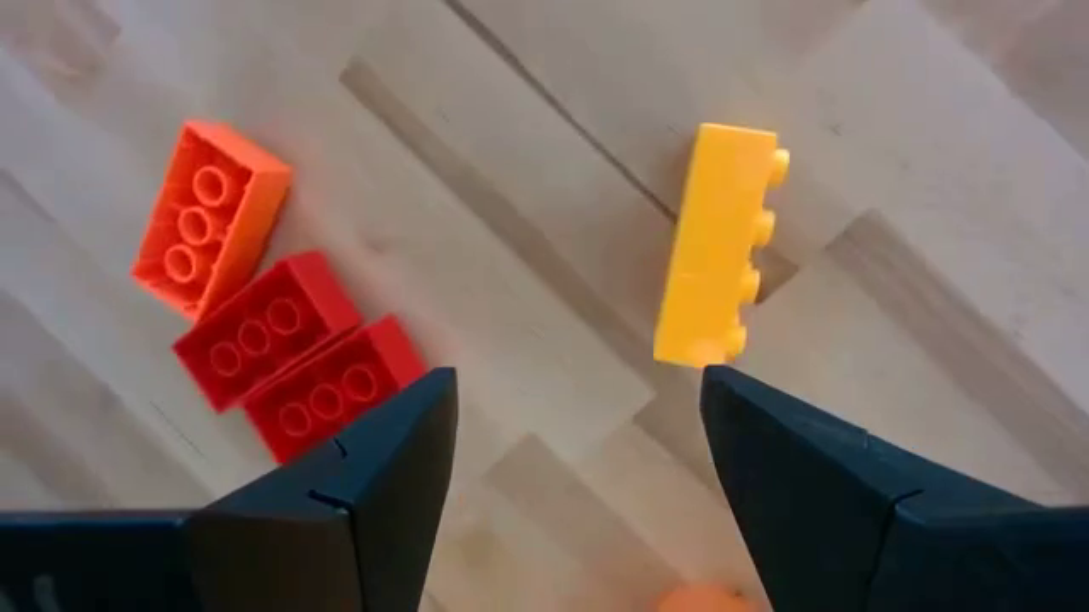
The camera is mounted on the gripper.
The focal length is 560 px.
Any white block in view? No.
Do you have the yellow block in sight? Yes.
